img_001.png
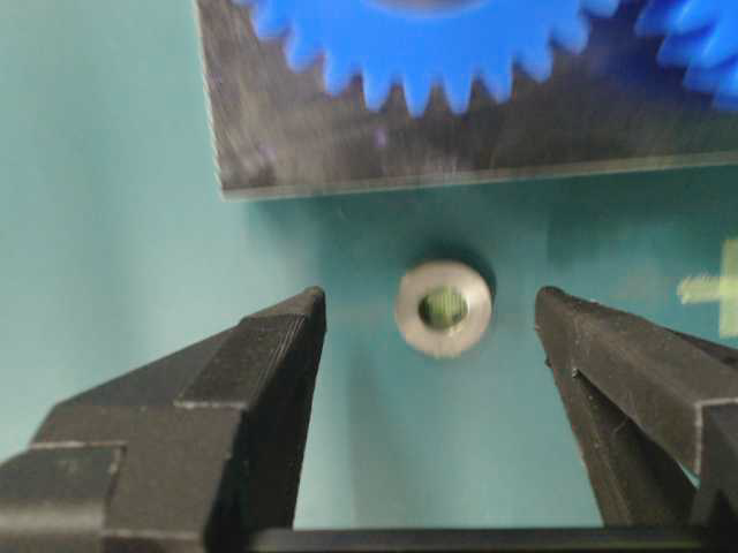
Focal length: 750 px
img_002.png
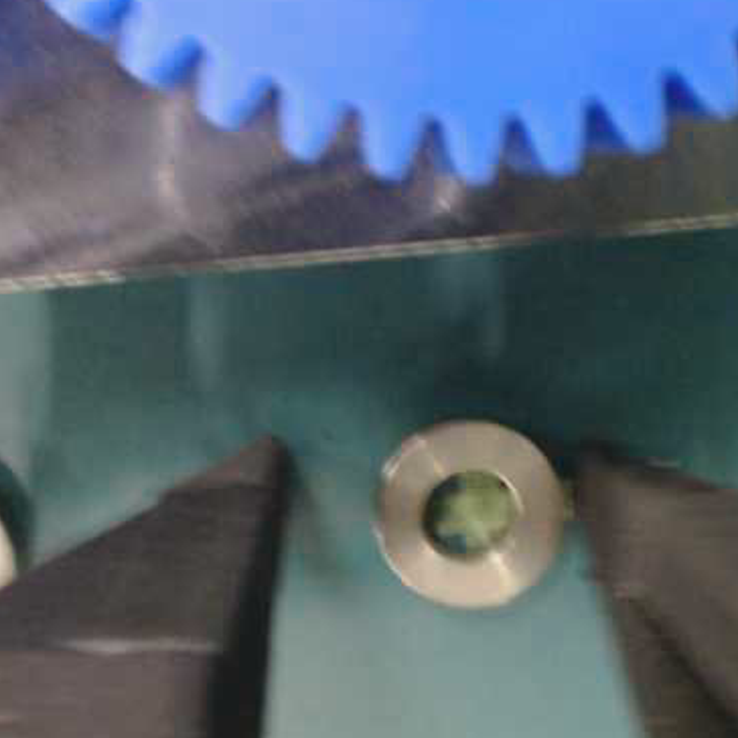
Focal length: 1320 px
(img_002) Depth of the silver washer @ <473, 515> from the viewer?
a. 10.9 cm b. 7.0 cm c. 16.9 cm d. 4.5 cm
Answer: c
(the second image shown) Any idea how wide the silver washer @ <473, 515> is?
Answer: 2.4 cm
